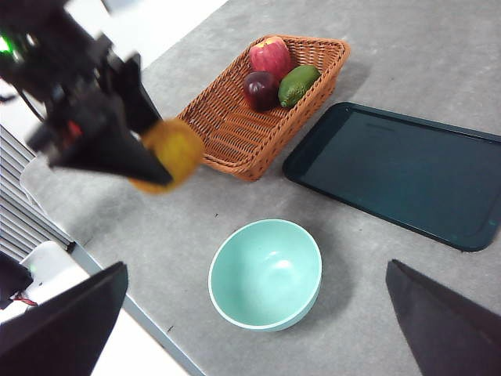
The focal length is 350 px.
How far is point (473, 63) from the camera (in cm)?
52.7
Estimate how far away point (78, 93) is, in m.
0.251
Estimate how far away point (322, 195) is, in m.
0.464
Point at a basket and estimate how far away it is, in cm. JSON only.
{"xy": [244, 139], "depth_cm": 56.7}
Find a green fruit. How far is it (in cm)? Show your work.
Pixel: (301, 77)
Opposite edges: (279, 100), (314, 66)
Size in pixels = √((314 − 279)² + (100 − 66)²) = 49 px
True size ≈ 7.4 cm
Depth = focal length × true size ÷ size in pixels = 350 × 7.4 ÷ 49 = 52.9 cm
